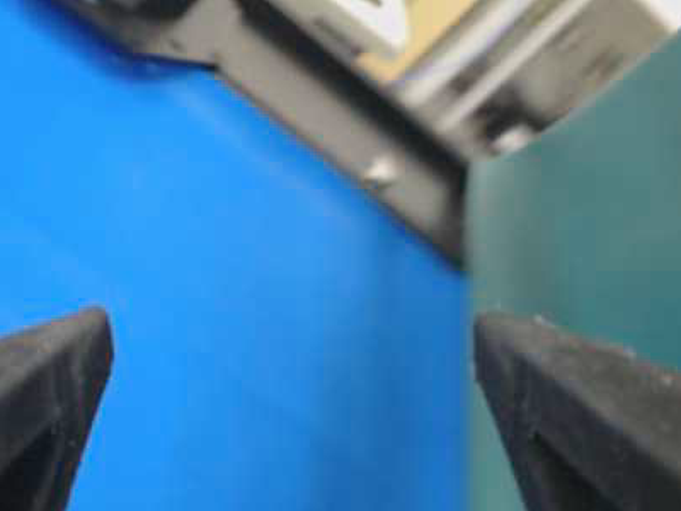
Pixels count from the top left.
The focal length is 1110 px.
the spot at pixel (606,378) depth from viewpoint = 11.7 centimeters
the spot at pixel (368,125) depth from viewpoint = 93.7 centimeters
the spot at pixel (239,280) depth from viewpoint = 66.7 centimeters
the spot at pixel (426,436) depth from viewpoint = 71.4 centimeters
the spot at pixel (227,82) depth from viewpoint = 79.6 centimeters
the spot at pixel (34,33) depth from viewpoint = 67.1 centimeters
